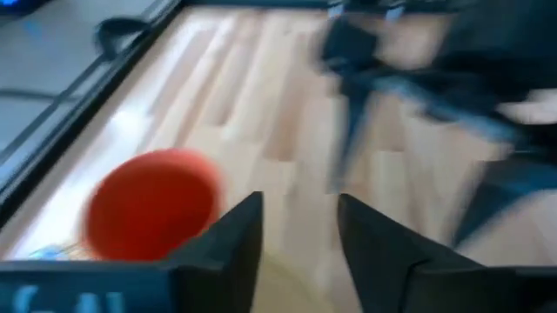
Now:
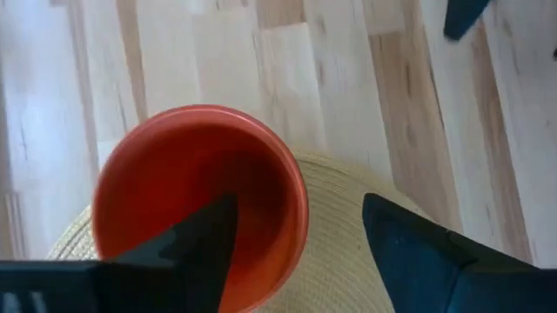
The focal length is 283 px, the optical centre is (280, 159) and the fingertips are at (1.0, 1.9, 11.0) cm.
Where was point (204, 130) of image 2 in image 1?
[184, 177]
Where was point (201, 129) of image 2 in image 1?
[182, 174]
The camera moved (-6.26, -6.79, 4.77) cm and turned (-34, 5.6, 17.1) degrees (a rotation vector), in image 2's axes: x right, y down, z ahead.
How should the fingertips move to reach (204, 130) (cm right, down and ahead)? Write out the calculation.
Match in image 1: (184, 177)
Lens distortion: small
Corrected for the turn = (184, 177) rotated by (34, -5.6, -17.1) degrees = (121, 33)
Disparity in y = 33 - 130 = -97 px
Pixels from centre = 33 - 159 = -126 px
Depth = (focal length * move down - pixels from centre * move ahead) / disparity = (283 * (-6.79) - (-126) * 4.77) / (-97) = (-1921.57 - (-601.02)) / (-97) = -1320.55 / (-97) = 13.6 cm
Right of the camera = (x - centre x) * depth / focal length = (204 - 280) * 13.6 / 283 = -3.7 cm
Down from the camera = (y - centre y) * depth / focal length = (130 - 159) * 13.6 / 283 = -1.4 cm
From the fingertips = (right, down, depth) - fingertips = (-3.7, -1.4, 13.6) - (1.0, 1.9, 11.0) = (-4.7, -3.3, 2.6) cm
Would the fingertips close on that exact spot? no
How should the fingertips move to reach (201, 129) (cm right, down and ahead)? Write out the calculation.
Match in image 1: (182, 174)
Lens distortion: small
Corrected for the turn = (182, 174) rotated by (34, -5.6, -17.1) degrees = (117, 30)
Disparity in y = 30 - 129 = -99 px
Pixels from centre = 30 - 159 = -129 px
Depth = (focal length * move down - pixels from centre * move ahead) / disparity = (283 * (-6.79) - (-129) * 4.77) / (-99) = (-1921.57 - (-615.33)) / (-99) = -1306.24 / (-99) = 13.2 cm
Right of the camera = (x - centre x) * depth / focal length = (201 - 280) * 13.2 / 283 = -3.7 cm
Down from the camera = (y - centre y) * depth / focal length = (129 - 159) * 13.2 / 283 = -1.4 cm
From the fingertips = (right, down, depth) - fingertips = (-3.7, -1.4, 13.2) - (1.0, 1.9, 11.0) = (-4.7, -3.3, 2.2) cm
Would the fingertips close on that exact spot? no
